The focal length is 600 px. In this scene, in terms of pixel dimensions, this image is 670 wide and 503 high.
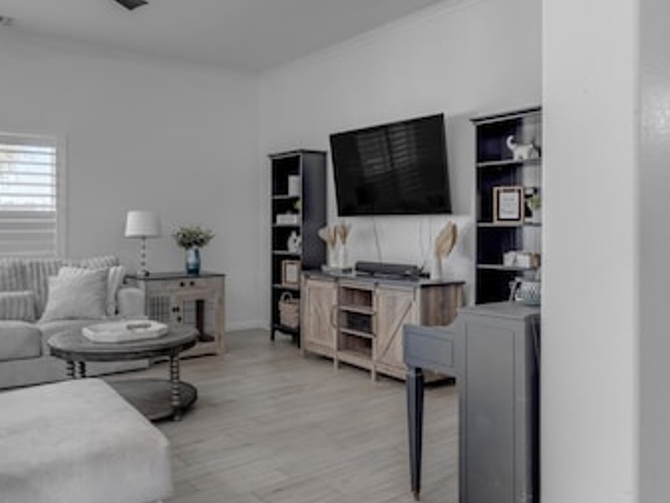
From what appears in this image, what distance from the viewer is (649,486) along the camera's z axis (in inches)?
76.8

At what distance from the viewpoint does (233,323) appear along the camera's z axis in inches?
279

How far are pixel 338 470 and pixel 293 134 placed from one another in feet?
14.5

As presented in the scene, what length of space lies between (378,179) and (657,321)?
363 centimetres

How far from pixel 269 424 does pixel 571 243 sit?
7.66ft

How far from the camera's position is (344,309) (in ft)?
17.1

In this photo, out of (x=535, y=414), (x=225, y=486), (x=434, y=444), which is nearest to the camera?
(x=535, y=414)

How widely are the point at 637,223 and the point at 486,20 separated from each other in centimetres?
327

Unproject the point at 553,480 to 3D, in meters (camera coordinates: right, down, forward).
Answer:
(0.76, 0.79, 2.12)

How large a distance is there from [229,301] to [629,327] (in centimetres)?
561

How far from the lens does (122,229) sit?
6.25 m

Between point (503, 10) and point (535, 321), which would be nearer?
point (535, 321)

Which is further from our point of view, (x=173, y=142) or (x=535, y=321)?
(x=173, y=142)

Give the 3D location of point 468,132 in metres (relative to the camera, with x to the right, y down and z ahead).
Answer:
(1.08, -0.97, 4.84)

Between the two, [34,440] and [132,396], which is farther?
[132,396]

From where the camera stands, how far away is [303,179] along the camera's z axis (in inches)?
241

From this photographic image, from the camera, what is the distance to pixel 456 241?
488cm

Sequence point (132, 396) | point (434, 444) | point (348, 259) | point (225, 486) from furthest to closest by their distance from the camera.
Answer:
point (348, 259), point (132, 396), point (434, 444), point (225, 486)

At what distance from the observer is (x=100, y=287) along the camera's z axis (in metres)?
4.97

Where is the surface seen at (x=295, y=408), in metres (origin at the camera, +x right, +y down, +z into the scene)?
(-0.27, 1.05, 4.05)

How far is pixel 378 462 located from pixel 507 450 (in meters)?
1.03

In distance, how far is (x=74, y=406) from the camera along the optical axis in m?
2.53

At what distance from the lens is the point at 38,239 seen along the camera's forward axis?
5.76 metres
